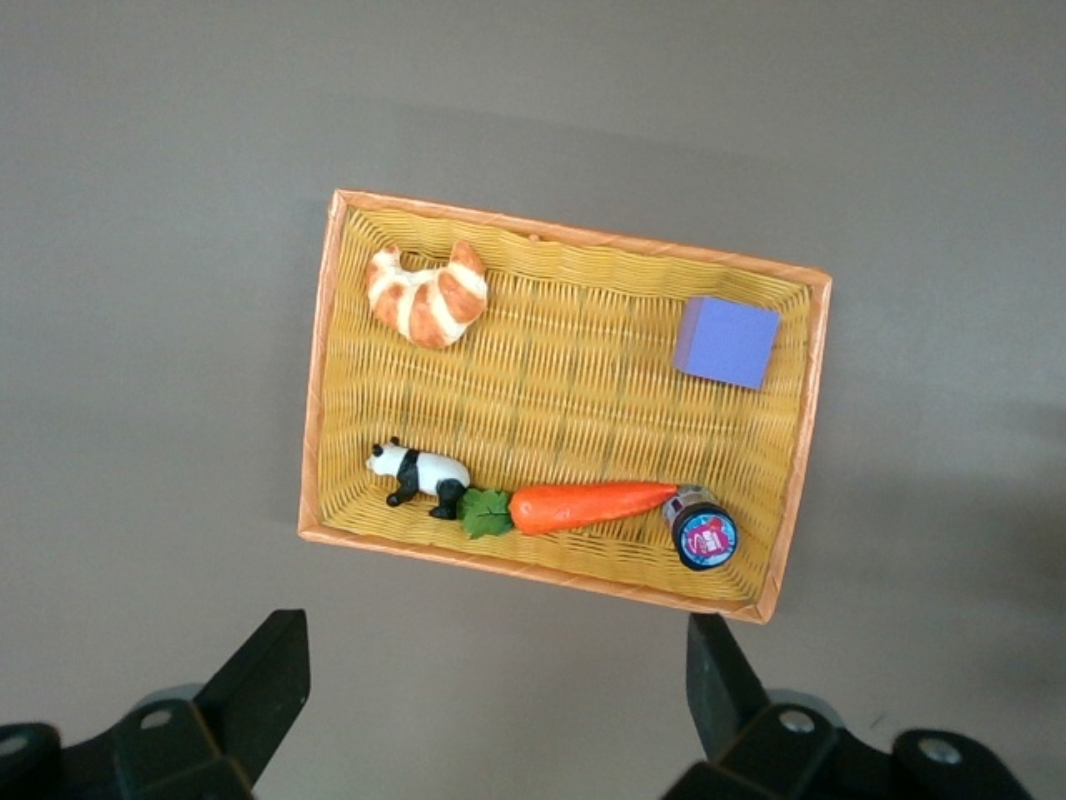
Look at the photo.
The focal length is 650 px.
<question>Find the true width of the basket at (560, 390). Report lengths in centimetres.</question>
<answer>Measured across, the basket at (560, 390) comes to 27.8 cm.</answer>
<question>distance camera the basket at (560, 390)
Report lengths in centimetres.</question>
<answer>Relative to the camera, the basket at (560, 390) sits at a depth of 56.8 cm.</answer>
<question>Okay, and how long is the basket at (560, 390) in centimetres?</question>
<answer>The span of the basket at (560, 390) along its longest direction is 40.1 cm.</answer>
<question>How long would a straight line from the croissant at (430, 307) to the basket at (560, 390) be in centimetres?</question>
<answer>The real-world distance between the croissant at (430, 307) and the basket at (560, 390) is approximately 13.4 cm.</answer>
